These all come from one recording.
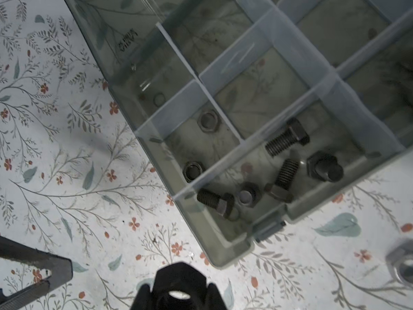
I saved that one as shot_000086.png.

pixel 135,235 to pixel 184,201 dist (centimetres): 9.5
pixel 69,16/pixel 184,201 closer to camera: pixel 184,201
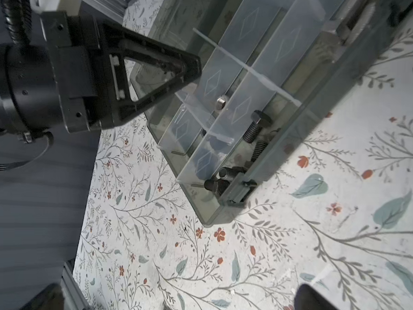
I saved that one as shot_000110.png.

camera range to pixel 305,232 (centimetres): 23.4
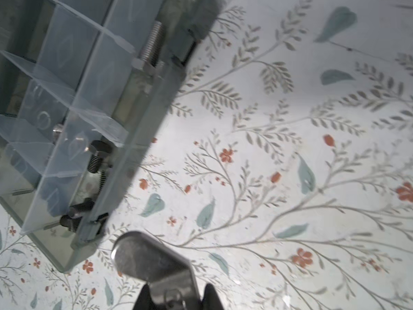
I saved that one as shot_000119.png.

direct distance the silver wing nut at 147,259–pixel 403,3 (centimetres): 24.5
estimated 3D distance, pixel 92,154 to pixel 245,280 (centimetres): 20.4
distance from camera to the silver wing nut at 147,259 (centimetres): 8.2
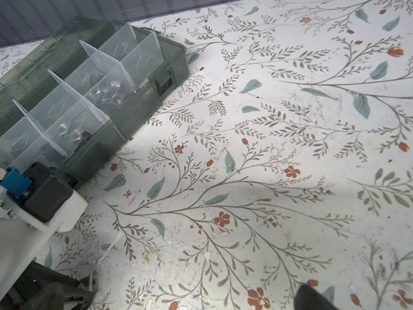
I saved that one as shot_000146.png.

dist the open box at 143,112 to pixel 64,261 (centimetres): 20.7
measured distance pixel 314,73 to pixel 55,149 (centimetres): 36.9
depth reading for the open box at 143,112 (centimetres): 32.9
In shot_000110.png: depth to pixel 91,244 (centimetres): 54.2
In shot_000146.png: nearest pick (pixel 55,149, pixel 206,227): pixel 206,227
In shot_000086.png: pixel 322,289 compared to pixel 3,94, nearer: pixel 322,289
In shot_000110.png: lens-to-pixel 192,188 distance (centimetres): 29.7
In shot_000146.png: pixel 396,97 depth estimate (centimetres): 29.1
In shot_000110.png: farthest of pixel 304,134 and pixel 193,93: pixel 193,93
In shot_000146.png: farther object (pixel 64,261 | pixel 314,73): pixel 314,73
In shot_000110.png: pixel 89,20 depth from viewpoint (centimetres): 14.0
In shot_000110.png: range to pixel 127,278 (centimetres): 41.6
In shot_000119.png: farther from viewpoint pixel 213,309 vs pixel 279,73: pixel 279,73
